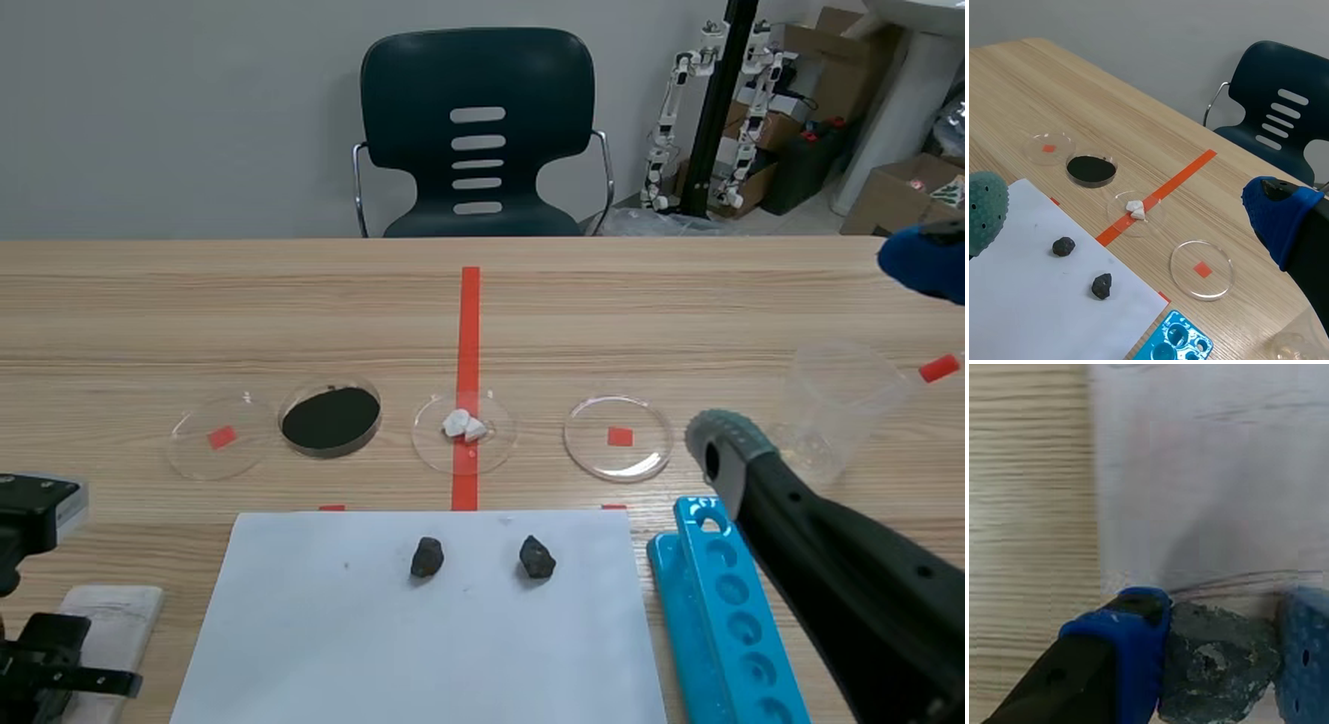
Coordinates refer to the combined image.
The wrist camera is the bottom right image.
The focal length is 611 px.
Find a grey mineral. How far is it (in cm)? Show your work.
Position in the image: (1209, 675)
Edge pixels: (1165, 661), (1273, 681)
Size in the image = √((1273 − 1165)² + (681 − 661)²) = 110 px
Real size ≈ 2.3 cm
Distance = focal length × real size / size in the image = 611 × 2.3 / 110 = 12.8 cm
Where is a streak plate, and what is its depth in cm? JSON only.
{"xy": [1289, 442], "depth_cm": 10.0}
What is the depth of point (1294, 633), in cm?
12.3
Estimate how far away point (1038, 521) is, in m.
0.13
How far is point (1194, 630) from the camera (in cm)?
12.6
